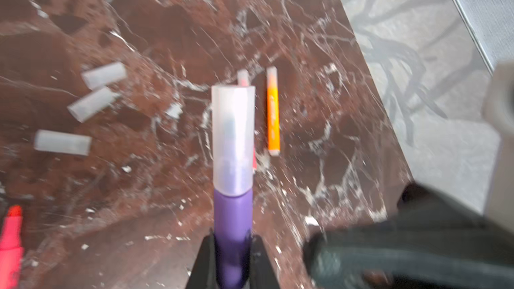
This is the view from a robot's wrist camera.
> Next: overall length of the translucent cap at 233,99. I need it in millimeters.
37 mm
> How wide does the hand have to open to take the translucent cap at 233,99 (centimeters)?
1.4 cm
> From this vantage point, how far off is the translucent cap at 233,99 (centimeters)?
7.5 cm
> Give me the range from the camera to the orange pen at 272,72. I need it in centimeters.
36.1 cm
